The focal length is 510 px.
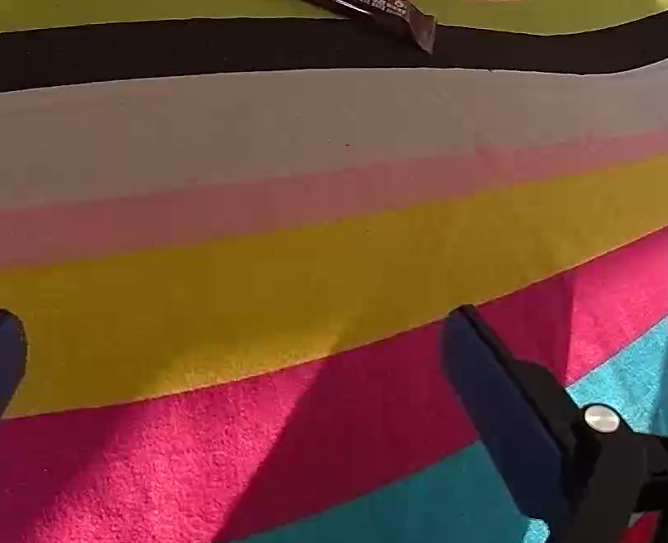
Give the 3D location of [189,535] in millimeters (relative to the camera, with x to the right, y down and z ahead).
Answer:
(-32, 68, 113)

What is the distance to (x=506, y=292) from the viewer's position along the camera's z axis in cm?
18.7

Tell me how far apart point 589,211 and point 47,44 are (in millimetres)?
269

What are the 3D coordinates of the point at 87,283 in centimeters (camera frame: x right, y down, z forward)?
(-7.1, 0.5, 13.6)

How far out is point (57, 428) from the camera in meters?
0.113

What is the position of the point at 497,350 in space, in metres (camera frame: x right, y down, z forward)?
(0.034, 0.017, 0.100)

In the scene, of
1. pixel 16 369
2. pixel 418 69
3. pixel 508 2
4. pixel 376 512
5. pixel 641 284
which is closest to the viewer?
pixel 16 369

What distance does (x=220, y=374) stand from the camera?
0.137 meters

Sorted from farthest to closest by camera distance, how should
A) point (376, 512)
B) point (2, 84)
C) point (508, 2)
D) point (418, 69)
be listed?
point (508, 2), point (418, 69), point (2, 84), point (376, 512)

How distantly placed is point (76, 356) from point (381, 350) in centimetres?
8.9

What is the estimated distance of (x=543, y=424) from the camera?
8.0 centimetres

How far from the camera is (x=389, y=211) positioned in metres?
0.189

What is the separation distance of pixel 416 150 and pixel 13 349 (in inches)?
6.83

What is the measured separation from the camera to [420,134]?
22.0cm

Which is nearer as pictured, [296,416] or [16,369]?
[16,369]

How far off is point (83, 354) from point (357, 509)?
0.086m

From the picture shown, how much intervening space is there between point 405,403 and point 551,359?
0.214ft

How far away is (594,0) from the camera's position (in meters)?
0.367

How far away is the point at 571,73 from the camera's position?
317 millimetres

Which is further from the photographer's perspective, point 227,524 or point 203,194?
point 203,194

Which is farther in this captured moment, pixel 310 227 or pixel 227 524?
pixel 310 227

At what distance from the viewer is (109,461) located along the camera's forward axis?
0.115 m

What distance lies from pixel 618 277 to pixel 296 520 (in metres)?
0.178
